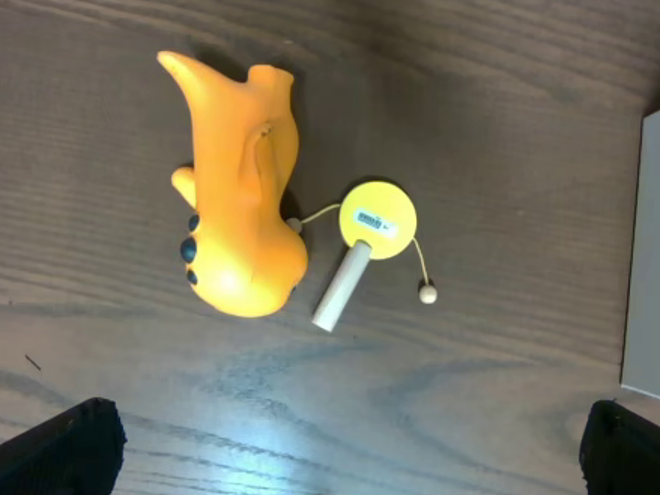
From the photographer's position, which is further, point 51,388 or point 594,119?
point 594,119

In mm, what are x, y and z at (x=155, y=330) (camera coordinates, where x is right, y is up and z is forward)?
(-111, -53, 313)

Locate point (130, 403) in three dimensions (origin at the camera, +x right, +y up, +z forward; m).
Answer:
(-0.126, -0.099, 0.309)

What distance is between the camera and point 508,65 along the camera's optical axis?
33.3cm

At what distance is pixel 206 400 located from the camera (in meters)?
0.311

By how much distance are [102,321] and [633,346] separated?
13.50 inches

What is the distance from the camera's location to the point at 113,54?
326 mm

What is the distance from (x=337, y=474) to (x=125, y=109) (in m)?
0.274

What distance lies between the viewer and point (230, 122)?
0.260 meters

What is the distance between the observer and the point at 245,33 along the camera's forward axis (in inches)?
12.97

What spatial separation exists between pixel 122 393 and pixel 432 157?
252 millimetres

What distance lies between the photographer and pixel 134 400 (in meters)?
0.310

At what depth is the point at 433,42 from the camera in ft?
1.091

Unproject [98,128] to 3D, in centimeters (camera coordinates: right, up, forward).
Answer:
(-15.0, 7.7, 32.2)

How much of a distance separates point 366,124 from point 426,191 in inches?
2.38

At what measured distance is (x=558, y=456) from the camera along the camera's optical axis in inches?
12.35

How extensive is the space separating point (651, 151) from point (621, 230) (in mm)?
56

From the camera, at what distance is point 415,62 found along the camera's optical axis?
331mm

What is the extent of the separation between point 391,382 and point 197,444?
0.423 feet
